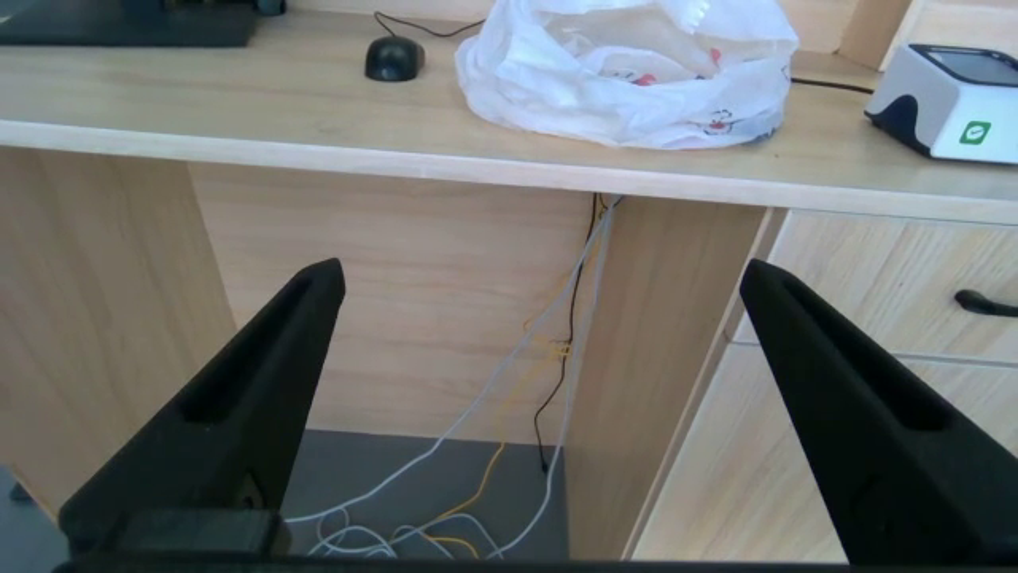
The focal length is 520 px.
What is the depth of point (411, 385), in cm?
123.9
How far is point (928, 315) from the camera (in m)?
0.450
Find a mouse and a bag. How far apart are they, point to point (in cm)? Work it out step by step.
Mouse: pixel (393, 64), depth ≈ 52.0 cm
Bag: pixel (563, 85), depth ≈ 35.3 cm
Difference in the image plane ≈ 17.6 cm
Depth difference = 52.0 − 35.3 = 16.7 cm
Total distance = √(difference in the image plane² + depth difference²) = √(17.6² + 16.7²) = 24.3 cm
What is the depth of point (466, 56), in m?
0.499
